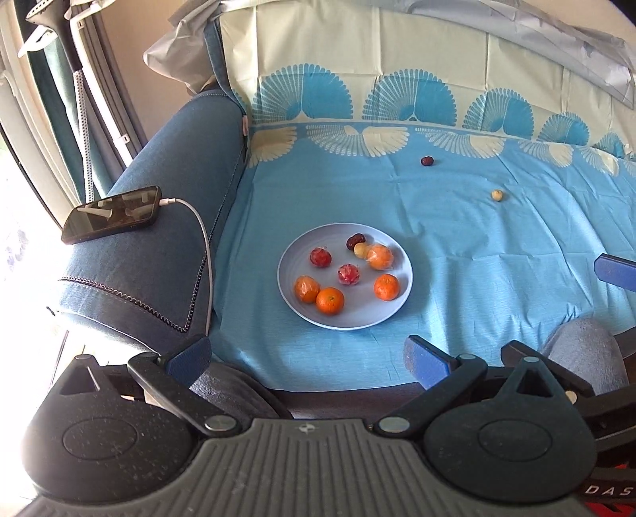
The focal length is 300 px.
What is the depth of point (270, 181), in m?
0.618
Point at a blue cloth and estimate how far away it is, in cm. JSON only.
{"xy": [502, 271], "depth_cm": 41.5}
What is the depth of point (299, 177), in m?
0.625
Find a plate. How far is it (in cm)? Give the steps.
Pixel: (363, 311)
Endpoints: (277, 276), (412, 276)
Size in the image = 412 − 277 = 135 px
Actual size ≈ 19.8 cm
Depth = focal length × actual size ÷ size in the image = 300 × 19.8 ÷ 135 = 44.0 cm
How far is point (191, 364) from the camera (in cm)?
11.3
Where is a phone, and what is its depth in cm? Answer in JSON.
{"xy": [135, 208], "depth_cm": 34.3}
